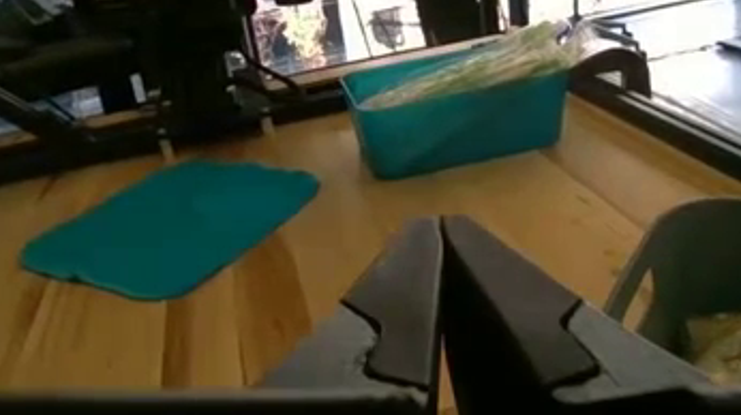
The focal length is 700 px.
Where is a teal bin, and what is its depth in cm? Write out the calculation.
Location: (461, 129)
Opposite edges: (357, 129), (566, 85)
Span in the image = √((566 - 357)² + (129 - 85)²) = 214 px
Real span ≈ 17.9 cm
Depth = focal length · real span / span in the image = 700 · 17.9 / 214 = 58.6 cm
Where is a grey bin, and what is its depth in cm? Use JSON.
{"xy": [733, 251], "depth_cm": 31.4}
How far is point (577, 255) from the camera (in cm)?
43.9
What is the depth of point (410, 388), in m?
0.057
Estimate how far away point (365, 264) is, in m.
0.463
